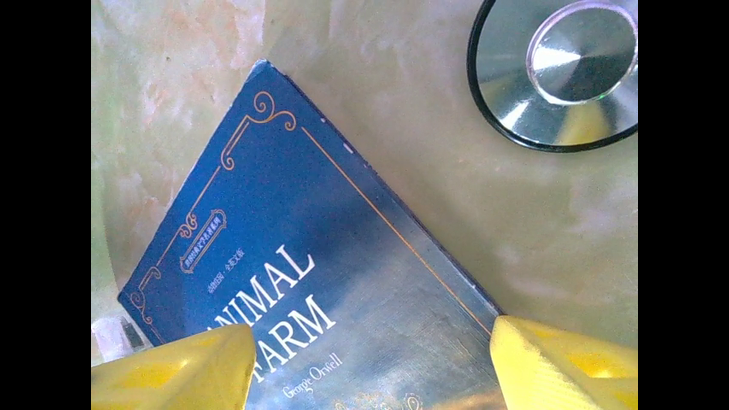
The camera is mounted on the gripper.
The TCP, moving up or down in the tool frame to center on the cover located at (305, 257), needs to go 1.1 cm up.
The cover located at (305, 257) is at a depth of 10.9 cm.
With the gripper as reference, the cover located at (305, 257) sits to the left.
